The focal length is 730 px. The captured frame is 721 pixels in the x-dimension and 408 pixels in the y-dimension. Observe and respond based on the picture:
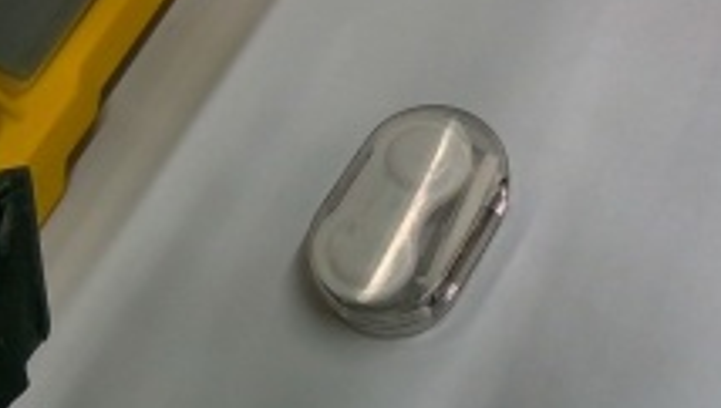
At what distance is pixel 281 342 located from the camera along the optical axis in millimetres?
197

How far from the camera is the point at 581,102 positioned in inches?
8.37

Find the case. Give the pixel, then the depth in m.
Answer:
(405,220), 0.185 m

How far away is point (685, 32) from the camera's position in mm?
217

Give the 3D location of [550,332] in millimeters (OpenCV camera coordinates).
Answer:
(48, 32, 188)

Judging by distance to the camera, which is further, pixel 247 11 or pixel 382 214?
pixel 247 11

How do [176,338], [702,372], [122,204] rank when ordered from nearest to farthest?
[702,372] → [176,338] → [122,204]

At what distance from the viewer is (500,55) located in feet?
0.731

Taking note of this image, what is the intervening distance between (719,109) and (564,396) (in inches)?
3.62

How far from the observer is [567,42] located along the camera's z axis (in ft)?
0.727

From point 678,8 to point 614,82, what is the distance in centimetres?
3.3

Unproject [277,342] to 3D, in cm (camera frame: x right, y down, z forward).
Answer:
(-2.2, 3.7, 19.7)

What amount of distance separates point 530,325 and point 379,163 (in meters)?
0.057

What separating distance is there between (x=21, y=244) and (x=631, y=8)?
7.78 inches

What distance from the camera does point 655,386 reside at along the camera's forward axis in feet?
0.589

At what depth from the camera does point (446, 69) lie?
224 millimetres

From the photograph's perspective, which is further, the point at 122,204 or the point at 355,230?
the point at 122,204

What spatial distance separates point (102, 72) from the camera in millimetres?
225
